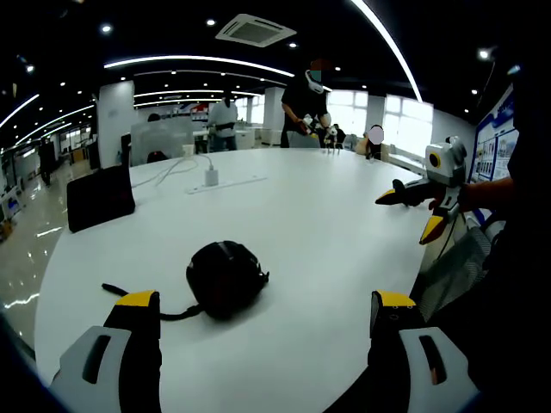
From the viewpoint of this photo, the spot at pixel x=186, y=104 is 208 inches away.
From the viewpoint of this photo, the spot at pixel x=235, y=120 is 112 inches away.
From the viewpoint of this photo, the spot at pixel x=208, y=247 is 8 inches away.
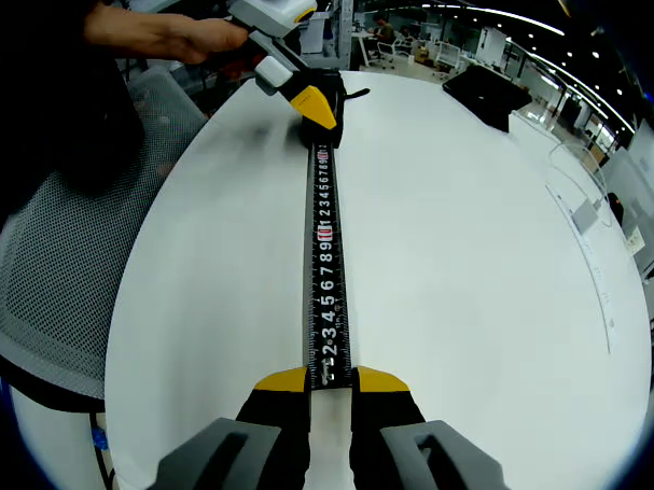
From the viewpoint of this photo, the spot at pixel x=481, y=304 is 6 inches away.
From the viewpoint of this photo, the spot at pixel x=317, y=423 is 4 inches away.
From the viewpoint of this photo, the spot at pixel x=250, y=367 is 5 inches away.
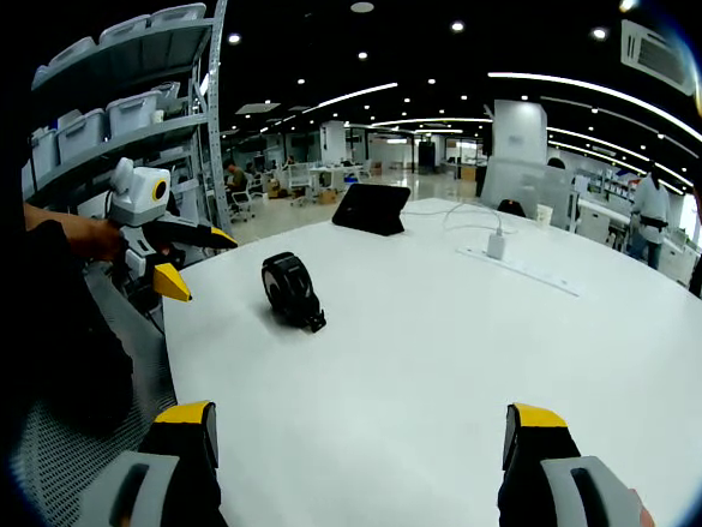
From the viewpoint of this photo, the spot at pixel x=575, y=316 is 11 inches away.
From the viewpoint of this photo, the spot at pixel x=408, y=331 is 12 inches away.
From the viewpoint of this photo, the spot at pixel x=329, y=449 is 7 inches away.
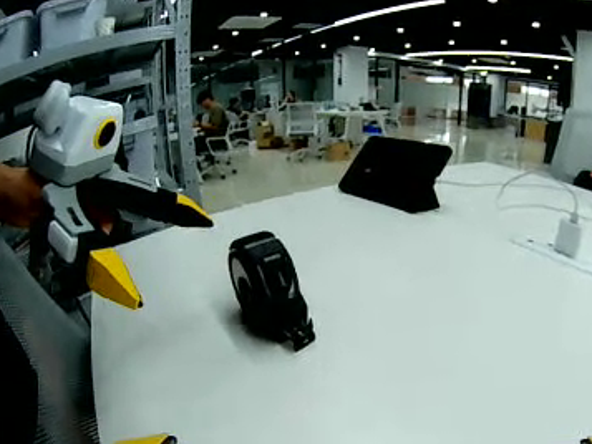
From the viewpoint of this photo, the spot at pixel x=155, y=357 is 12 inches away.
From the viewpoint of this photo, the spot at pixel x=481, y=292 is 14 inches away.
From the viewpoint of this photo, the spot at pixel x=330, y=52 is 214 inches away.
